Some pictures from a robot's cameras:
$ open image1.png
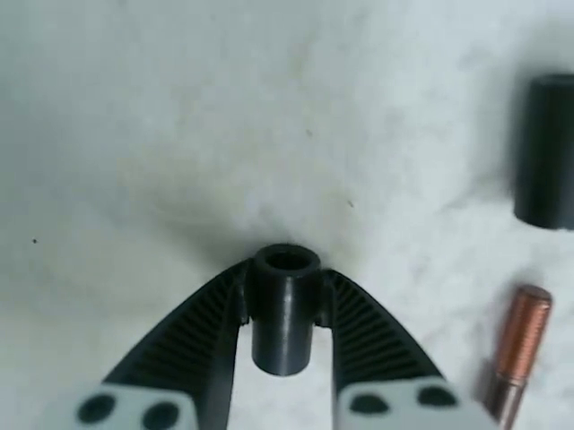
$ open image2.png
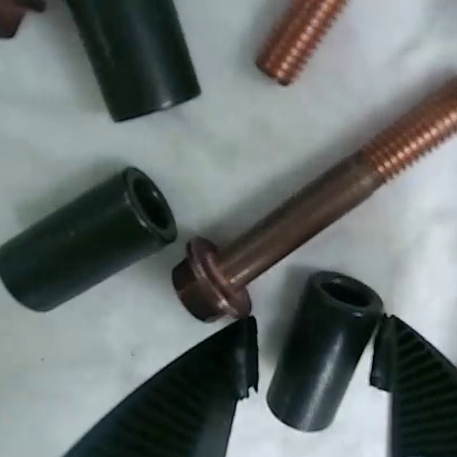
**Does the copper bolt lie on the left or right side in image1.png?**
Right.

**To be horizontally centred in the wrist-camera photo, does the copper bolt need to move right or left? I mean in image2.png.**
Left.

